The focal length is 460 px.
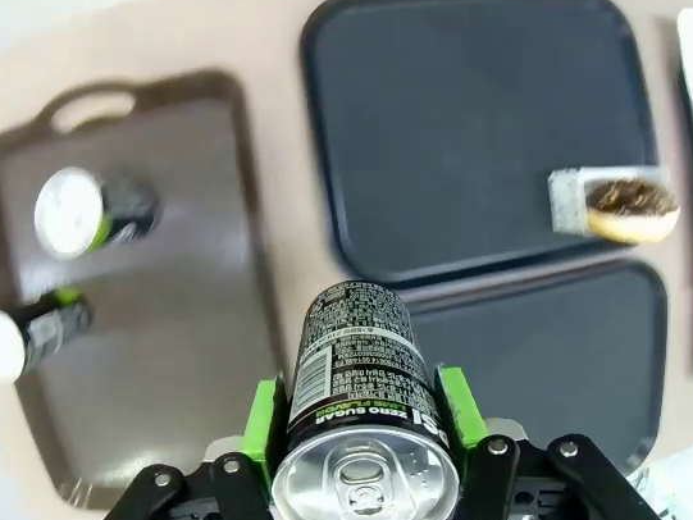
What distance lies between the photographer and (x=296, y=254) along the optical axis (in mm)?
392

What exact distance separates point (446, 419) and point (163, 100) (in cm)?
34.8

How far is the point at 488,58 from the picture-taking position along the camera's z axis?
0.375 metres

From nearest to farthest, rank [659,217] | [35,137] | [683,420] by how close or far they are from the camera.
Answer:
[659,217], [35,137], [683,420]

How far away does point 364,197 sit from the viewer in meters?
0.387

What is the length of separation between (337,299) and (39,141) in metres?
0.359

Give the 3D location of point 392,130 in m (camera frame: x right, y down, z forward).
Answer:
(0.039, -0.110, 0.381)

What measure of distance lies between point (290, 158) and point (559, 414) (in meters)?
0.365

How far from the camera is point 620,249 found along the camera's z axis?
410 mm

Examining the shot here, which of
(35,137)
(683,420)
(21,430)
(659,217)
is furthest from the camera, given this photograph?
(683,420)

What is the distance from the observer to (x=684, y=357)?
435 mm

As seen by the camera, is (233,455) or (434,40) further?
(434,40)

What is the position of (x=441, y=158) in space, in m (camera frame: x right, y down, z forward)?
(0.081, -0.087, 0.386)

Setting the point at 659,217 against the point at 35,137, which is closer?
the point at 659,217

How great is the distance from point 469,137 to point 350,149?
105mm

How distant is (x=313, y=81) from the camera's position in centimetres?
37.0

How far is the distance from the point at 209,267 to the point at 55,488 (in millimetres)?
312

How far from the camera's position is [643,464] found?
0.452 m

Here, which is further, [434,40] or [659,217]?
[434,40]

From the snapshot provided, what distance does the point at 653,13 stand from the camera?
1.230 feet

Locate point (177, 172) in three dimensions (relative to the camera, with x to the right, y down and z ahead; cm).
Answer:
(-14.4, -7.5, 37.5)

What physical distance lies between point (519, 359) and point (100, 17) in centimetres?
51.4

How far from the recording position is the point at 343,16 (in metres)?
0.364
